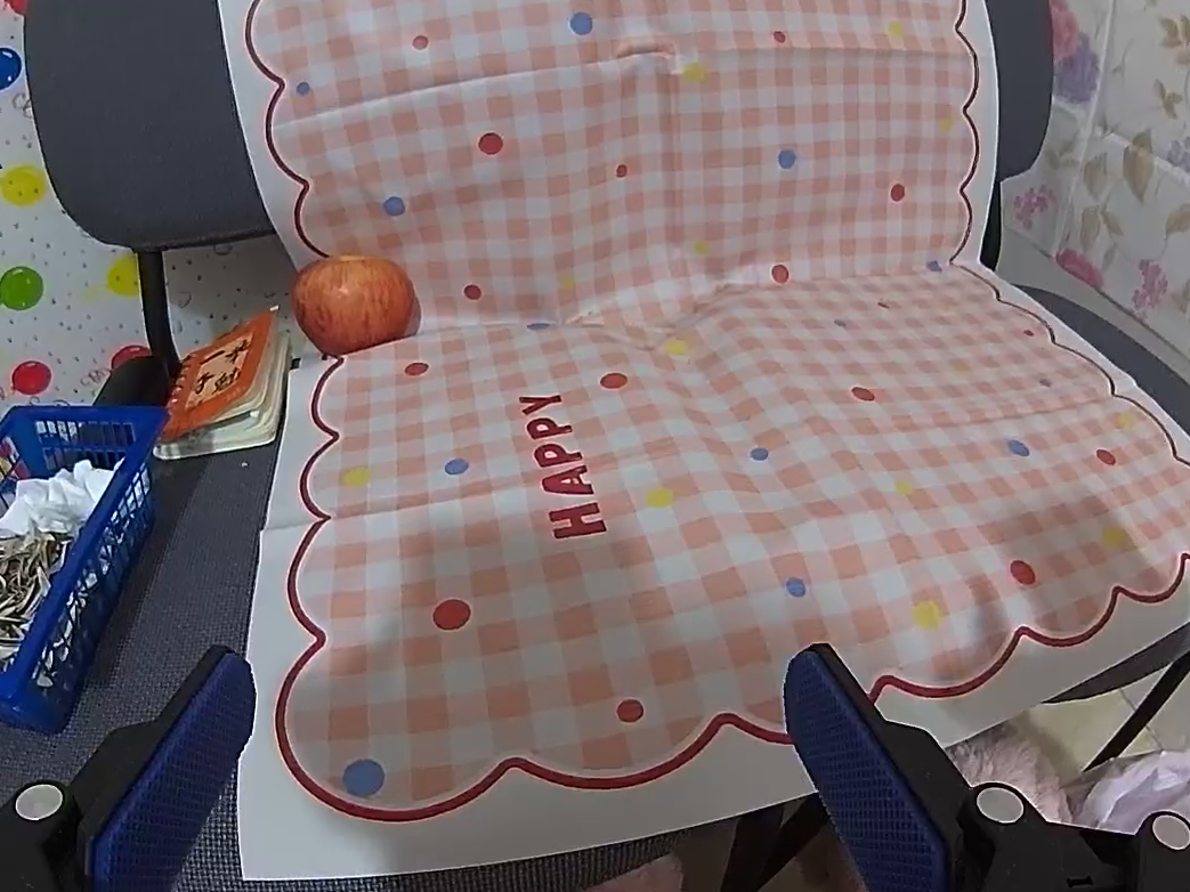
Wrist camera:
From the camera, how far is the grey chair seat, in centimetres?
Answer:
approx. 28.2 cm
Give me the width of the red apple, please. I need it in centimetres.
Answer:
approx. 8.1 cm
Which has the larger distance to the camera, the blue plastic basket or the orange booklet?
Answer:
the orange booklet
